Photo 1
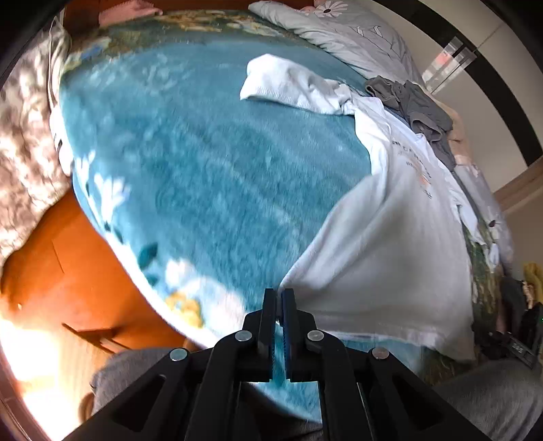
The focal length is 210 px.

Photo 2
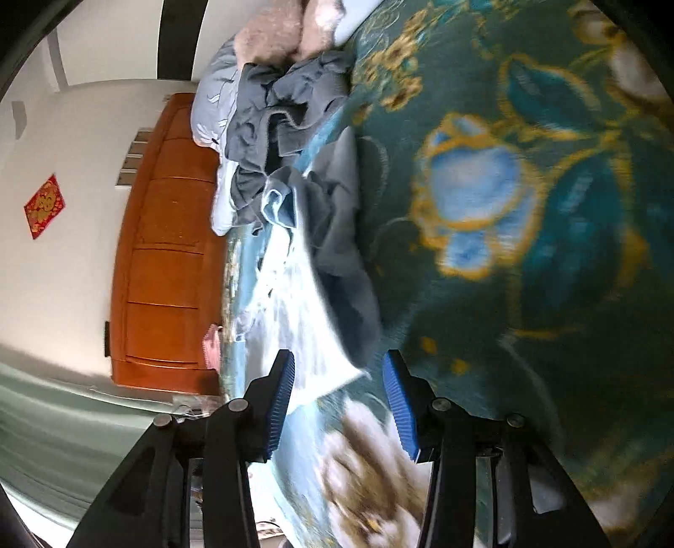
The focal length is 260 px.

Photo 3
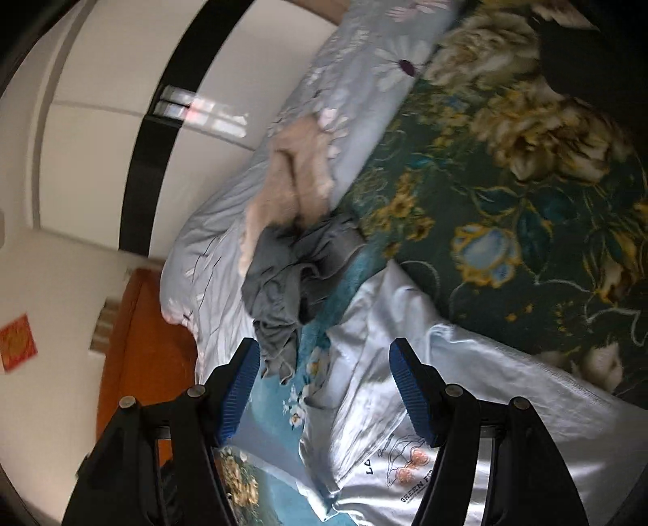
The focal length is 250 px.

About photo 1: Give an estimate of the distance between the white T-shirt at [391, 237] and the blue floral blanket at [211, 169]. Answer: 166 mm
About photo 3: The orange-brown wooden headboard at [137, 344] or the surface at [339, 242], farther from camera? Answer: The orange-brown wooden headboard at [137, 344]
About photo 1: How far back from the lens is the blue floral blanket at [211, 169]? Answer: 151 mm
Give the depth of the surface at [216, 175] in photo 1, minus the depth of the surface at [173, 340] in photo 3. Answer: -978 mm
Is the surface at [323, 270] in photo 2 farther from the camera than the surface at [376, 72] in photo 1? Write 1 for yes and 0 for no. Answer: 0
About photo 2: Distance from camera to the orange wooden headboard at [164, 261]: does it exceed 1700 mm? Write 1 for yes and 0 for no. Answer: 0
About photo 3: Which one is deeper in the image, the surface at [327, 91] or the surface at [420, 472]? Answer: The surface at [327, 91]
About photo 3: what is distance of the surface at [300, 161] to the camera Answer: 497 mm
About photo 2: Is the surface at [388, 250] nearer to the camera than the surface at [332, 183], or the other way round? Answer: The surface at [388, 250]
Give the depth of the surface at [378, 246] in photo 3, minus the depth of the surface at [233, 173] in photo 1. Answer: 199 mm
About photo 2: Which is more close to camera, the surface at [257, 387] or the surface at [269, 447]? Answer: The surface at [269, 447]
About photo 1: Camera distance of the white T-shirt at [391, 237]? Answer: 172 mm
